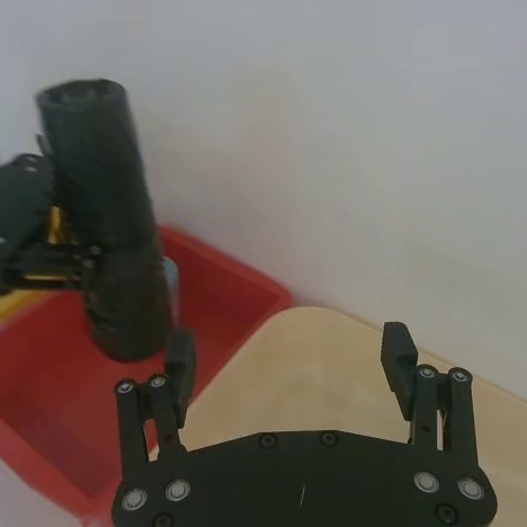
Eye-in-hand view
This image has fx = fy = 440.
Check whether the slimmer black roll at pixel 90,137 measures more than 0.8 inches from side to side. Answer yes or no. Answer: yes
